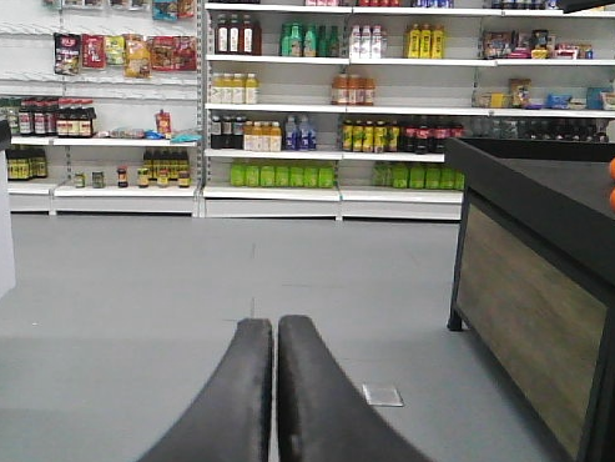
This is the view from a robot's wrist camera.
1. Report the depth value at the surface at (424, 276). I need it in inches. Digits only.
118
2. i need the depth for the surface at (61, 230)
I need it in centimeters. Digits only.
351
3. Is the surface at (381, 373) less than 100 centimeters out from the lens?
no
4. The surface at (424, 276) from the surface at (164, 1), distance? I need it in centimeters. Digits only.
237
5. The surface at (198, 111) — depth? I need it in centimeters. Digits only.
404
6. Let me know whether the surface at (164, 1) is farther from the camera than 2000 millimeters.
yes
